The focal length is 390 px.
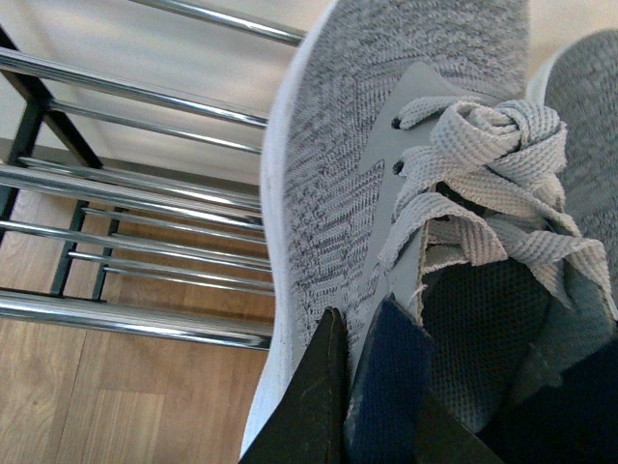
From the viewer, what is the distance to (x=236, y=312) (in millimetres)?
675

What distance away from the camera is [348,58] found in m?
0.124

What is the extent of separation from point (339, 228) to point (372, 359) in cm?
4.5

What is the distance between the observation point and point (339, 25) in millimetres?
128

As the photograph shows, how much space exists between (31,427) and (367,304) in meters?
0.713

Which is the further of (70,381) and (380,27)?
(70,381)

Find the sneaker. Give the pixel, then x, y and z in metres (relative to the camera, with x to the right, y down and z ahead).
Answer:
[328,193], at (0.006, -0.012, 0.112)

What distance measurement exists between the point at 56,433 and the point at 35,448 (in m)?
0.031

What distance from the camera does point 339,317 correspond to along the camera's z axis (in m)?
0.087

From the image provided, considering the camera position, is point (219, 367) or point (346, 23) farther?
point (219, 367)

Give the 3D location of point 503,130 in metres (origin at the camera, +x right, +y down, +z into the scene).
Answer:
(0.040, -0.022, 0.078)

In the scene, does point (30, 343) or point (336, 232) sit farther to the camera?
point (30, 343)

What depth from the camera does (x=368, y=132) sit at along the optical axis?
0.362 feet

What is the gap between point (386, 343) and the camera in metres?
0.065

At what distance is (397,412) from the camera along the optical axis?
0.062m

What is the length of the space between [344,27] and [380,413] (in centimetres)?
11.8

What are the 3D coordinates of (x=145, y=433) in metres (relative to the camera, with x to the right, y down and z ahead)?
(-0.258, 0.311, 0.605)

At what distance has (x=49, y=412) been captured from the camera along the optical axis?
0.586m
